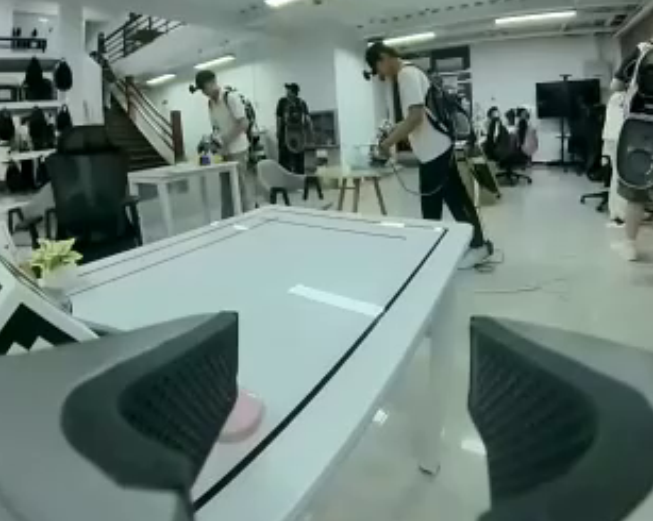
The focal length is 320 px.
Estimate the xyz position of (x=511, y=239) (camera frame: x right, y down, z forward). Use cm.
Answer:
(163.5, -11.8, 263.5)

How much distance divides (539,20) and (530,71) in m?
0.83

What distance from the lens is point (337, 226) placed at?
0.75 meters

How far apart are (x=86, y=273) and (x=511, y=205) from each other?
4046 millimetres

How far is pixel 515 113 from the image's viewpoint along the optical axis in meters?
3.99

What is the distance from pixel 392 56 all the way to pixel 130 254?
187.5 cm

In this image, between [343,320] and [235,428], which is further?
[343,320]

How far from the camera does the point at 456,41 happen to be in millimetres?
3881

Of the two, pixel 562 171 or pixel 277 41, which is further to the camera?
pixel 562 171

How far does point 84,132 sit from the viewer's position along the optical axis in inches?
62.06

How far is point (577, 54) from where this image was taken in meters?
3.44

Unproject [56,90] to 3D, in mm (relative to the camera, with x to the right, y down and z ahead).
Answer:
(-2499, -1332, 2146)

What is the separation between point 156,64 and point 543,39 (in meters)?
6.33

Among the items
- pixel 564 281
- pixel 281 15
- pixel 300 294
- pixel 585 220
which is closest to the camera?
pixel 300 294

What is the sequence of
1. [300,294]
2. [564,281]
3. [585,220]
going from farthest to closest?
[585,220] → [564,281] → [300,294]

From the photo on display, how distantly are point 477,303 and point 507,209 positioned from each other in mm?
2095

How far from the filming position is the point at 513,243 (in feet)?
8.33

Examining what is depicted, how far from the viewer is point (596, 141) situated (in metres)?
2.76

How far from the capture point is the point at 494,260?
2.32 metres

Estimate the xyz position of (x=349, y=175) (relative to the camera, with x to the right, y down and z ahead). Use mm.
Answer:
(145, -520, 1938)

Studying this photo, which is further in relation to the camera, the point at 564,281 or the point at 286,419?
the point at 564,281

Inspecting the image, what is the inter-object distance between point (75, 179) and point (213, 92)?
165.7 centimetres

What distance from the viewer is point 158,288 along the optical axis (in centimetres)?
50.6
